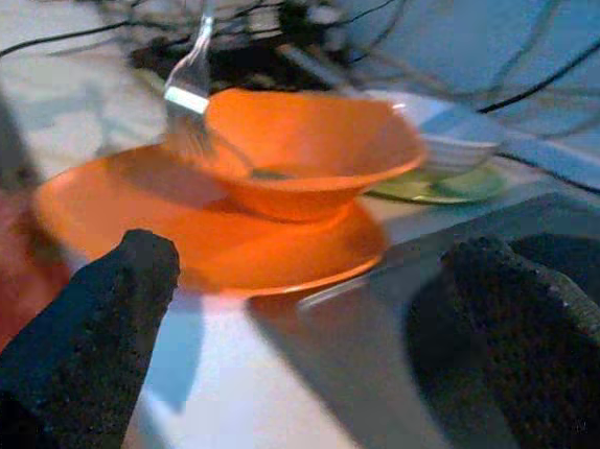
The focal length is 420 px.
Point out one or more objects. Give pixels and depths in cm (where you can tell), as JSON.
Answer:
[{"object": "fork", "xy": [191, 92]}, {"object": "green plate", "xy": [443, 189], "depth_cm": 40.3}]

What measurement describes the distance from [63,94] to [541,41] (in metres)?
0.574

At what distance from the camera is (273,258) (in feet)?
0.872

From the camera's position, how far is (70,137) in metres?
0.402

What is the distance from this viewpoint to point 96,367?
6.5cm

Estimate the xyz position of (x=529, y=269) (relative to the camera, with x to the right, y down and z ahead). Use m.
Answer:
(0.043, 0.008, 0.079)

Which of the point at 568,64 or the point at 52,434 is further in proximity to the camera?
the point at 568,64

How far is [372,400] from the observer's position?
7.83 inches

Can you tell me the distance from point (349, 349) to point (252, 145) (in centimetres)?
20.3

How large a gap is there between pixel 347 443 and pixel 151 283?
5.22 inches

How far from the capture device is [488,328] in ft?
0.284

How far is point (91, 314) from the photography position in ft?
0.212

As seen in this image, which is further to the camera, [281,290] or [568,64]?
[568,64]

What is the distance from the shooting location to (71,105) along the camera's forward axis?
1.545ft

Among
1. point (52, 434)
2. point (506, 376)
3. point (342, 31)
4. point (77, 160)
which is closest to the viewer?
point (52, 434)

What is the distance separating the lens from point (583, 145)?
496mm

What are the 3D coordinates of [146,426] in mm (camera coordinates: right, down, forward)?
(-66, 86, 178)

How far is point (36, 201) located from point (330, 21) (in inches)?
22.87
